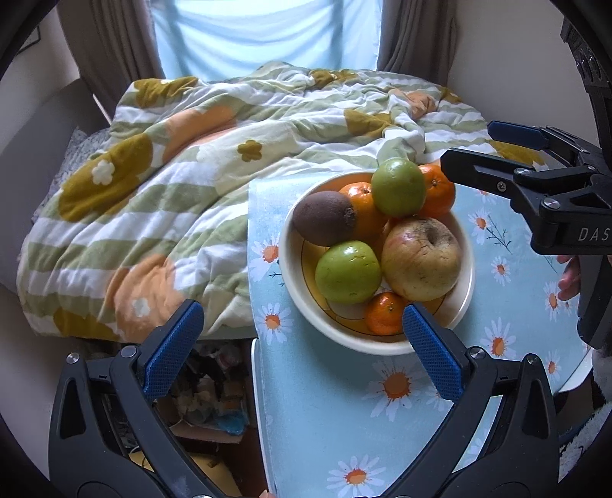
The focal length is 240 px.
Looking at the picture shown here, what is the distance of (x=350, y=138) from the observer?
2.146 feet

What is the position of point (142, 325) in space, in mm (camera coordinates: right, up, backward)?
(-349, -194, -390)

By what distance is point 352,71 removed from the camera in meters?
0.955

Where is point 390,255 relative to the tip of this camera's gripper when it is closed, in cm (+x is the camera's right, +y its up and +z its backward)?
(6.6, 1.9, -4.2)

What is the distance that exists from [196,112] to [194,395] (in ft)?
2.855

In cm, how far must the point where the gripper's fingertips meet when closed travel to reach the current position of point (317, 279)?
6.4

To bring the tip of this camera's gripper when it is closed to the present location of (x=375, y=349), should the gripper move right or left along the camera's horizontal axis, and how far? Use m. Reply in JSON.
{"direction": "right", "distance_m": 0.054}

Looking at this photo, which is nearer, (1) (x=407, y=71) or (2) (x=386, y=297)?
(2) (x=386, y=297)

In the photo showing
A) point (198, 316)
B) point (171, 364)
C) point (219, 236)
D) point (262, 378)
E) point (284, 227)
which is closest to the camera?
point (171, 364)

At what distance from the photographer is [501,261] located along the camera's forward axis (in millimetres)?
230

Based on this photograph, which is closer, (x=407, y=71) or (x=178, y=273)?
(x=178, y=273)

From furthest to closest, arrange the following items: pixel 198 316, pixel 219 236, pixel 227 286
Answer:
pixel 219 236 → pixel 227 286 → pixel 198 316

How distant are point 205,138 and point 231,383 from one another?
2.425ft

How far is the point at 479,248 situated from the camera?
24.3 cm

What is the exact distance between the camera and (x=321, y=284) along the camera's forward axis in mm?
191

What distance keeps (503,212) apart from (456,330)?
0.225 metres

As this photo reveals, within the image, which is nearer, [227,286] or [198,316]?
[198,316]

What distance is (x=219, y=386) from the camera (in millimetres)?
580

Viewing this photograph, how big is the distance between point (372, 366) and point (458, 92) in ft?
5.101

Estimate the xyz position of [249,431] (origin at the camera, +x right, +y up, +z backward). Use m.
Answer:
(-0.164, -0.579, -0.501)

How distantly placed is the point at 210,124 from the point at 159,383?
72.5 centimetres

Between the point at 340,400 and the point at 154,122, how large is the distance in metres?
0.897

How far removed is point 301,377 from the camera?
0.586ft

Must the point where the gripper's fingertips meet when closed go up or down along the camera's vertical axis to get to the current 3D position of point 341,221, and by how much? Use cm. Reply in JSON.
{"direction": "up", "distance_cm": 4.5}

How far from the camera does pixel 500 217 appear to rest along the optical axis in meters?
0.268

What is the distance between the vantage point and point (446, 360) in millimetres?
66

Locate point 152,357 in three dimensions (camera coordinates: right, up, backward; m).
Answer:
(-0.054, -0.044, -0.062)
